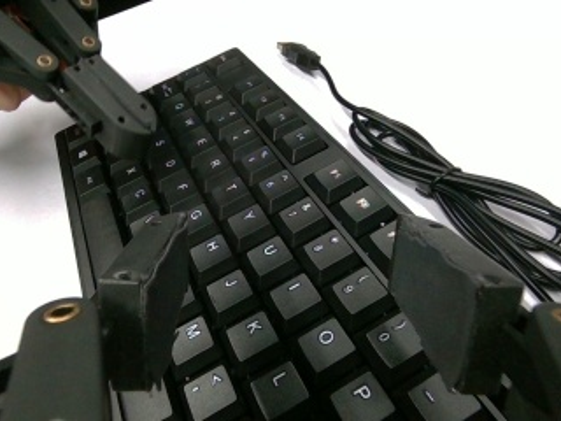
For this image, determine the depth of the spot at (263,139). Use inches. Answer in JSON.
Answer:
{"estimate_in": 7.4}
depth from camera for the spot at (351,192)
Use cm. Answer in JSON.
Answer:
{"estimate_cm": 15.7}
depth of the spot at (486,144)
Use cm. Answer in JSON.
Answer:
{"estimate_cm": 18.9}
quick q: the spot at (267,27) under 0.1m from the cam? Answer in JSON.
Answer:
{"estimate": false}
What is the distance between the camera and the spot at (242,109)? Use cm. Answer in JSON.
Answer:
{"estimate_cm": 20.5}
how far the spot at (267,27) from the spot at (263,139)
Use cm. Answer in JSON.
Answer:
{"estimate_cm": 15.3}
